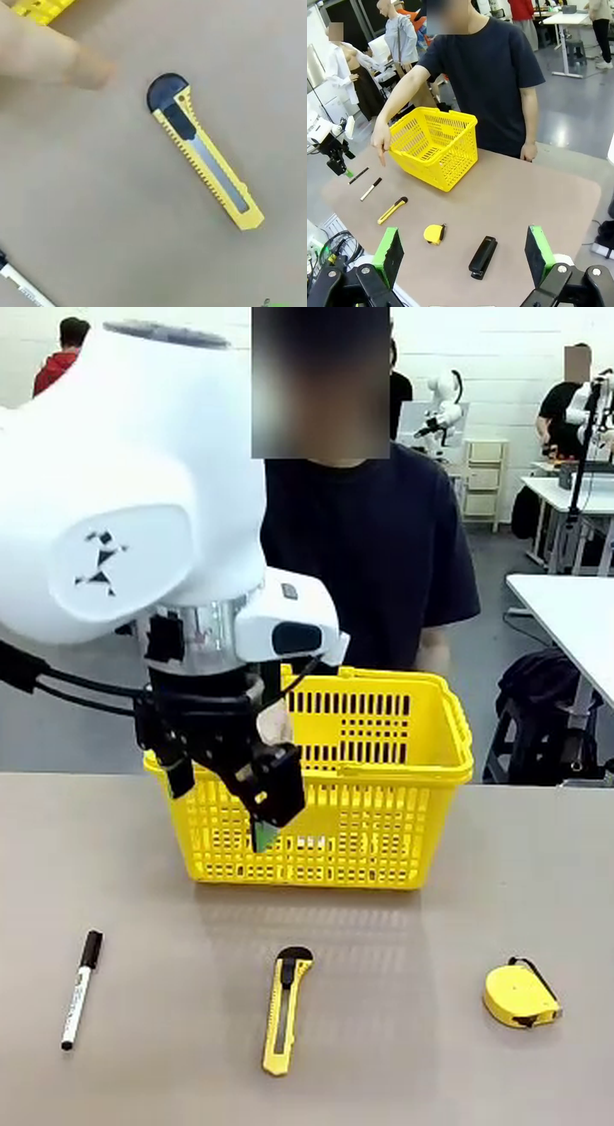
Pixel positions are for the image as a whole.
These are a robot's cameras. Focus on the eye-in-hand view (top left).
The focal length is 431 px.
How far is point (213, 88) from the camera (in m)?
0.343
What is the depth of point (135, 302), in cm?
39.5
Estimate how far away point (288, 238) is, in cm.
36.3
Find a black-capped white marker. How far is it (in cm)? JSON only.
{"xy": [16, 277], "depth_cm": 39.7}
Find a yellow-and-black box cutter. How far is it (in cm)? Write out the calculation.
Pixel: (206, 149)
Opposite edges: (156, 78), (255, 227)
Apparent span = sqrt((255 - 156)**2 + (227 - 78)**2) = 179 px
Actual span ~ 15.1 cm
Distance = focal length * actual span / apparent span = 431 * 15.1 / 179 = 36.4 cm
